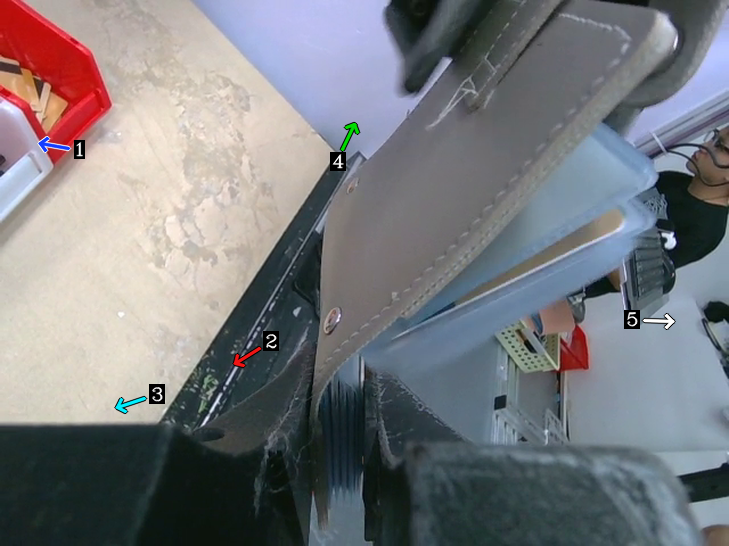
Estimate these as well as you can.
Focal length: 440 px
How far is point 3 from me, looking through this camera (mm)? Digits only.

429

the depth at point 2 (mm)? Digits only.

539

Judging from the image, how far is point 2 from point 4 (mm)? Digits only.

549

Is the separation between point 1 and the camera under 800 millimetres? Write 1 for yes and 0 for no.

1

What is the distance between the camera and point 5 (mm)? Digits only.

2999

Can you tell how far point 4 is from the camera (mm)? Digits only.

880

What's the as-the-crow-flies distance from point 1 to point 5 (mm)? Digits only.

3539

